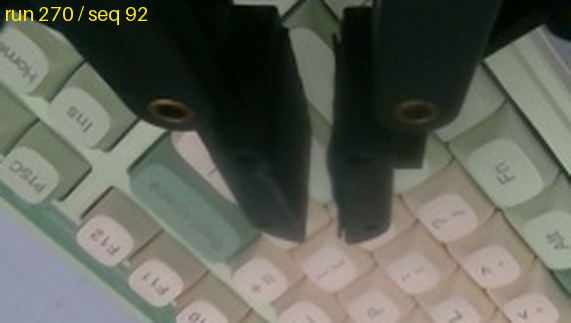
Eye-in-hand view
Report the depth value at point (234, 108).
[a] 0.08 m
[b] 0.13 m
a
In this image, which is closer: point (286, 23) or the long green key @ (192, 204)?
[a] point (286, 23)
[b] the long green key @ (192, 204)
a
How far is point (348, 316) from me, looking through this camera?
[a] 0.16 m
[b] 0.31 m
a
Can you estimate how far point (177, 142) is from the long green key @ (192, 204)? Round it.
0.02 m
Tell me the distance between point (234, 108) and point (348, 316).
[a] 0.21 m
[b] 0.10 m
b
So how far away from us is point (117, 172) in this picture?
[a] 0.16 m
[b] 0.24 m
a
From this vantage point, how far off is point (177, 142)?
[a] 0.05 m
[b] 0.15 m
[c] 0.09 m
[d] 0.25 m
b
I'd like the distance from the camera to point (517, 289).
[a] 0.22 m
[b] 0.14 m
b
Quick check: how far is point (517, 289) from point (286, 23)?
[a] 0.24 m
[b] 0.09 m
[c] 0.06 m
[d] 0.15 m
b
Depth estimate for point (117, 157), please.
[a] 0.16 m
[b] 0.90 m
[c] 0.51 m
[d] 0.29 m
a
